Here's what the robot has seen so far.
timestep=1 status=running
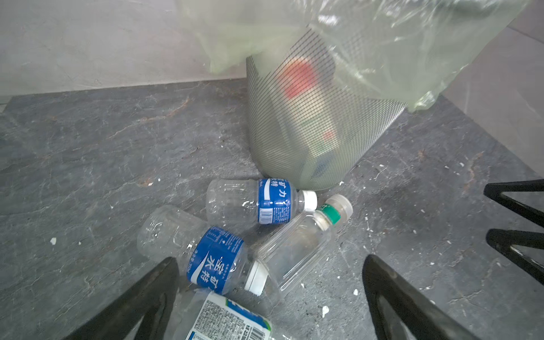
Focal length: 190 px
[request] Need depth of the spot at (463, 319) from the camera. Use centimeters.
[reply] 26.6
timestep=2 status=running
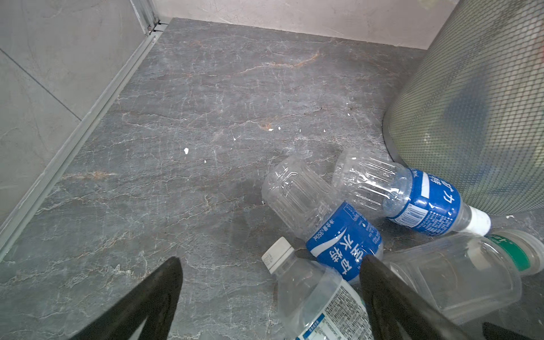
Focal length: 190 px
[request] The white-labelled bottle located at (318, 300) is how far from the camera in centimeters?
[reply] 14.7
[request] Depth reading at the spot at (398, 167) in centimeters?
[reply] 21.4
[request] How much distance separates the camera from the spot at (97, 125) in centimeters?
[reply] 29.1
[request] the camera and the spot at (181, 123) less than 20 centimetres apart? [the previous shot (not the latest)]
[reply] nope
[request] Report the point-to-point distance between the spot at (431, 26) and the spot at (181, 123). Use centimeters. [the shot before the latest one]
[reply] 41.1
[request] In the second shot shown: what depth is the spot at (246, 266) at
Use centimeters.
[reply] 21.3
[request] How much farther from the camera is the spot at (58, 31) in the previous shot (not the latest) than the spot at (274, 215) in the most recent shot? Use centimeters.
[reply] 12.5
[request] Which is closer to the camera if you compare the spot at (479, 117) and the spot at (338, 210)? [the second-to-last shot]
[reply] spot at (338, 210)
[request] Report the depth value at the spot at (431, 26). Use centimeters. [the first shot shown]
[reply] 11.7
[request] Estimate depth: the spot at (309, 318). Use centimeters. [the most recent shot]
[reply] 14.3
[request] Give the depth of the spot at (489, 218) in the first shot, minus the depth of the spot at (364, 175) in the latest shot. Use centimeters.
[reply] 16.0
